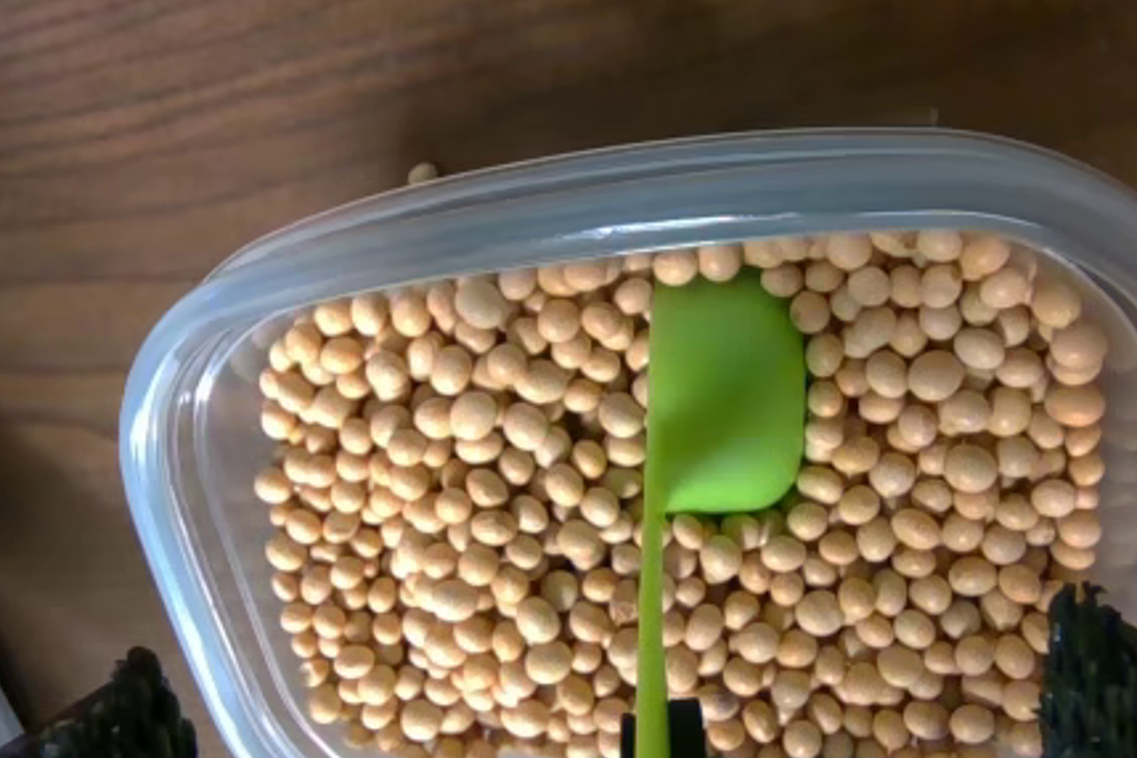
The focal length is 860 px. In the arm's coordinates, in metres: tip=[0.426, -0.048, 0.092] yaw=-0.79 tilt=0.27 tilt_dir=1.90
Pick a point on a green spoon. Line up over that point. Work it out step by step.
Green spoon: at (730, 375)
Going straight down, the gripper lands at: (659, 520)
Gap right in the image ≈ 0.010 m
Gap up in the image ≈ 0.026 m
Image right, in the arm's axes = (cos(yaw), sin(yaw)) = (cos(-0.79), sin(-0.79)) = (0.704, -0.710)
Image up, in the arm's axes = (-sin(yaw), cos(yaw)) = (0.710, 0.704)
Move = gap right × image right + gap up × image up = 0.010 × (0.704, -0.710) + 0.026 × (0.710, 0.704) = (0.025, 0.011) m
Target = tip + move = (0.426, -0.048) + (0.025, 0.011) = (0.451, -0.037) m
Distance to move = √(0.025² + 0.011²) = 0.027 m
Already lined up (within 0.02 m)? 0.027 ≥ 0.02, so no
